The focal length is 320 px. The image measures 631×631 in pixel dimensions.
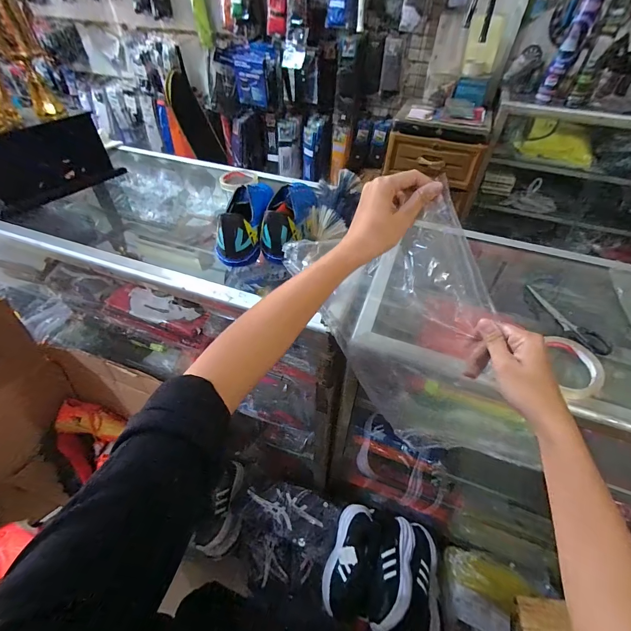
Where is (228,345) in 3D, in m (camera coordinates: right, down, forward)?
(-0.085, 0.029, 0.316)

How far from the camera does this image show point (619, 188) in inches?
58.62

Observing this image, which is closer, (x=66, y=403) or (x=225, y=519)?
(x=66, y=403)

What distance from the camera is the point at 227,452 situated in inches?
44.22

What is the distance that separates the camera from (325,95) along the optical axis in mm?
1893

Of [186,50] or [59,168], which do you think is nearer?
[59,168]

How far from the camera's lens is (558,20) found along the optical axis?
143.7 cm

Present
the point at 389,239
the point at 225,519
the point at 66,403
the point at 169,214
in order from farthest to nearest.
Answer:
the point at 169,214 > the point at 225,519 > the point at 66,403 > the point at 389,239

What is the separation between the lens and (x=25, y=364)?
895 millimetres

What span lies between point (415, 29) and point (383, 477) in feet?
6.441

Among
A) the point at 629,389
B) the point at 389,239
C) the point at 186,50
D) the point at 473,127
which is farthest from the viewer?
the point at 186,50

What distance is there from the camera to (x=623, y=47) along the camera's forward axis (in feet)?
4.412

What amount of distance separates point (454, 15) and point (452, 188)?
0.755 m

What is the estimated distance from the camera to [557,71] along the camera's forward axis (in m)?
1.279

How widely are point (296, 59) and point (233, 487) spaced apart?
6.467ft

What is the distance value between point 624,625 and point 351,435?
86.1 cm

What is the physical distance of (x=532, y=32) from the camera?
146.3 centimetres

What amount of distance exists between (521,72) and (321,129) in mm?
1035

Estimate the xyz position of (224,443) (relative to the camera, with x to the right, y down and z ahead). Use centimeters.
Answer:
(-31.7, 44.5, 112.5)

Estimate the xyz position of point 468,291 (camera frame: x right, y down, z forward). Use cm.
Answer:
(16.6, -2.6, 35.1)

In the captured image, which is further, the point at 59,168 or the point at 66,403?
the point at 66,403

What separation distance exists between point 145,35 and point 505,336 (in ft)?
8.654

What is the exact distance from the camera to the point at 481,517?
1.032 m
